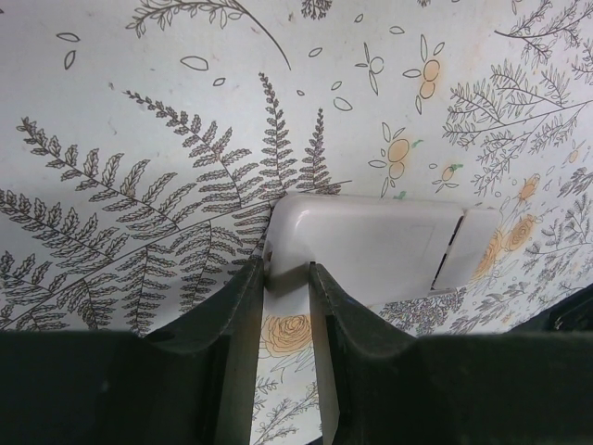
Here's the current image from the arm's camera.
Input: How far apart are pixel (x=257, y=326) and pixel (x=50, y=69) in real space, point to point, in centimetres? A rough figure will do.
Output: 10 centimetres
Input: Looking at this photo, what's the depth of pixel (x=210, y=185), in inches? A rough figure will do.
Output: 5 inches
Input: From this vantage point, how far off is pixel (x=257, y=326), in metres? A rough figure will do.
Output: 0.12 metres
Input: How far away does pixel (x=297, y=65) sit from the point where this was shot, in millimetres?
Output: 128 millimetres
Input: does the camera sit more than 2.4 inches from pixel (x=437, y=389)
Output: no
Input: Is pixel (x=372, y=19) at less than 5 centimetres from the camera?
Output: no
